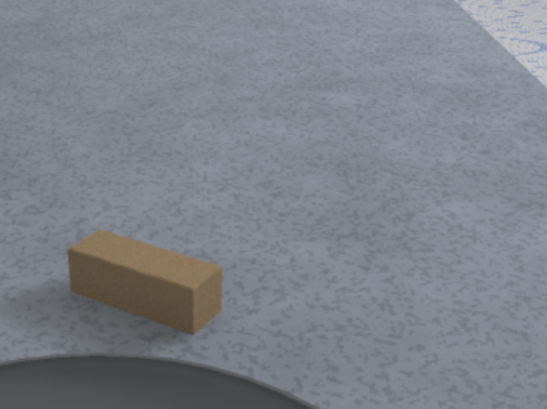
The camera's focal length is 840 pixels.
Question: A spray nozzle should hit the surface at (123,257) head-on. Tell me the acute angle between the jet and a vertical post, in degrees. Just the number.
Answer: 1

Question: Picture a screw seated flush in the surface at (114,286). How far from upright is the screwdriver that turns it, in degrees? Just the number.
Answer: 90

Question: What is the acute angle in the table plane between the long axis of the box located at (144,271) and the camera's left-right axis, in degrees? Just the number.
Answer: 28

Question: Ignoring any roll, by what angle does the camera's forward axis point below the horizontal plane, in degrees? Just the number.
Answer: 25

